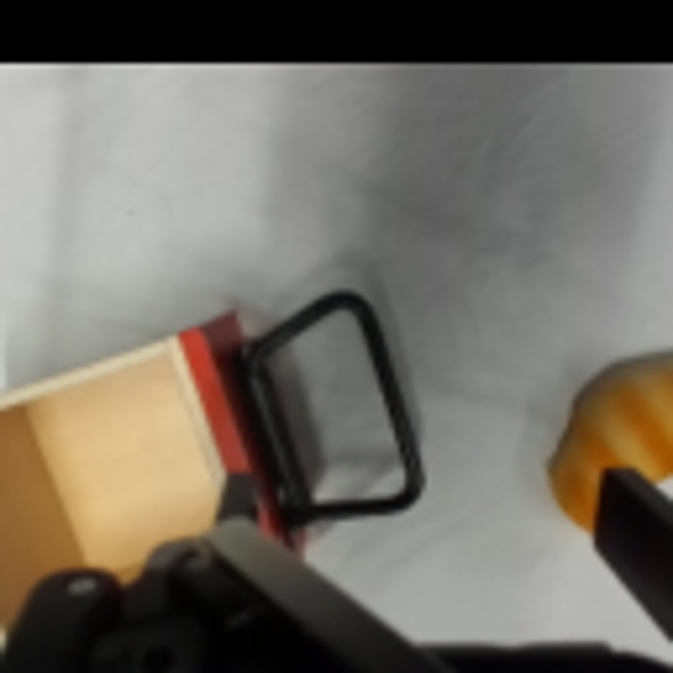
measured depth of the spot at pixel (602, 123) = 312 mm.
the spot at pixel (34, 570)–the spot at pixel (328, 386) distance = 171 mm.
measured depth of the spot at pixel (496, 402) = 323 mm.
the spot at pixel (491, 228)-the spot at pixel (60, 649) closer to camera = The spot at pixel (60, 649).
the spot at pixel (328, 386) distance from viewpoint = 322 mm.
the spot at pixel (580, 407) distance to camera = 314 mm.
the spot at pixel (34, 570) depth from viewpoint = 294 mm.
